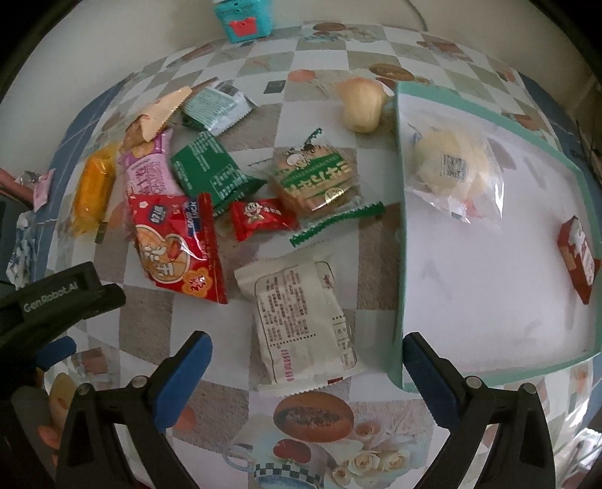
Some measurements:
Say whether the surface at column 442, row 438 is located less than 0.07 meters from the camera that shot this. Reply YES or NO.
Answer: NO.
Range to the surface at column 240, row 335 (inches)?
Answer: About 5.7 inches.
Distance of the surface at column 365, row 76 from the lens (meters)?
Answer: About 0.182 meters.
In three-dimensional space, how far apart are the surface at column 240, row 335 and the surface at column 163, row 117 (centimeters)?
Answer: About 19.8 centimeters.
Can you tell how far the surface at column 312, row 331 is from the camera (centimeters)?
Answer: About 12.3 centimeters.
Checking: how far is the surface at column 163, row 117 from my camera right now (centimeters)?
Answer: About 14.7 centimeters.
